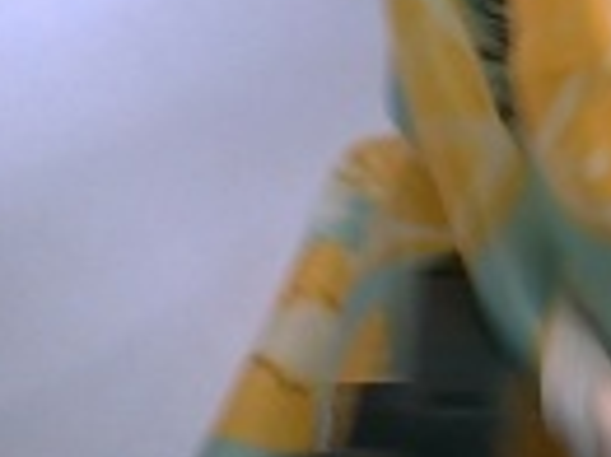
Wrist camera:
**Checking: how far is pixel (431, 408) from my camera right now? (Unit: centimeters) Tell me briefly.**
It's about 8.3 centimetres away.

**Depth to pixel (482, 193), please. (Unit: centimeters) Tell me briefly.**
Looks like 9.6 centimetres.

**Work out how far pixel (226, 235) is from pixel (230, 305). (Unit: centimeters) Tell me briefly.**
Estimated: 1.4 centimetres.

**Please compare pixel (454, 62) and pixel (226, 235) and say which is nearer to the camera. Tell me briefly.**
Pixel (454, 62) is closest.

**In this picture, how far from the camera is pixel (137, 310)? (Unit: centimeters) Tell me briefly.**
Around 18.7 centimetres.

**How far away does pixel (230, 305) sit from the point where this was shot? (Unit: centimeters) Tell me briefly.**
Looks like 19.1 centimetres.

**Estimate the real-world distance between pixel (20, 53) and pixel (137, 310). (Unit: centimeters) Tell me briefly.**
5.6 centimetres

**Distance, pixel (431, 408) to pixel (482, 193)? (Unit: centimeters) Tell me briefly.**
They're about 2.3 centimetres apart.

